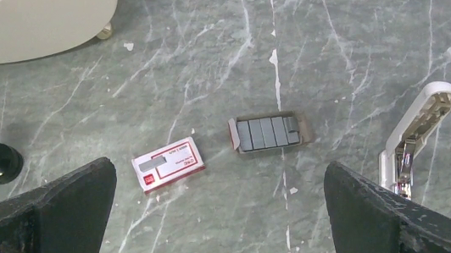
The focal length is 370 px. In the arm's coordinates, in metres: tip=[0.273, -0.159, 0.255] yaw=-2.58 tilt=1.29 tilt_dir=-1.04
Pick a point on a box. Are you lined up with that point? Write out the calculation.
Box: pixel (172, 162)
Going straight down, the gripper lands at: (206, 233)
Gap right in the image ≈ -0.039 m
Gap up in the image ≈ 0.069 m
Image right, in the arm's axes = (cos(yaw), sin(yaw)) = (cos(-2.58), sin(-2.58)) = (-0.846, -0.533)
Image up, in the arm's axes = (-sin(yaw), cos(yaw)) = (0.533, -0.846)
Move = gap right × image right + gap up × image up = -0.039 × (-0.846, -0.533) + 0.069 × (0.533, -0.846) = (0.070, -0.038) m
Target = tip + move = (0.273, -0.159) + (0.070, -0.038) = (0.343, -0.197) m
Length of the move = √(0.070² + (-0.038)²) = 0.080 m
Lined up (within 0.02 m)? 0.080 ≥ 0.02, so no
